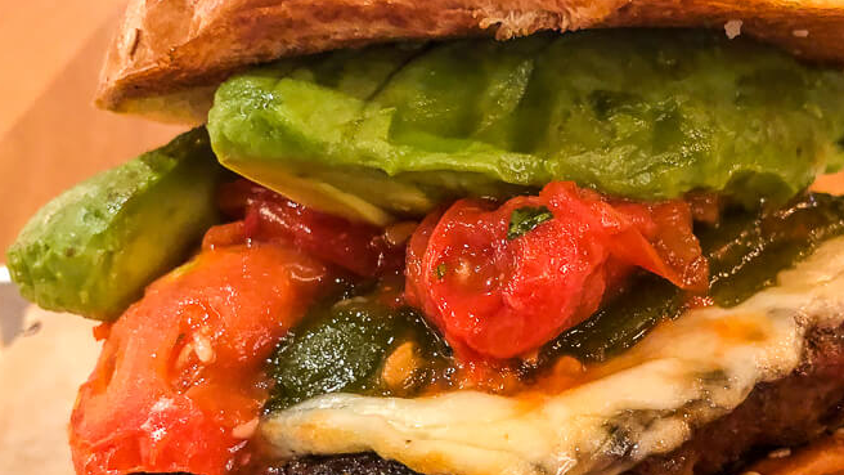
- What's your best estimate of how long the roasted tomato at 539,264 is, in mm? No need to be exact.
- 35mm.
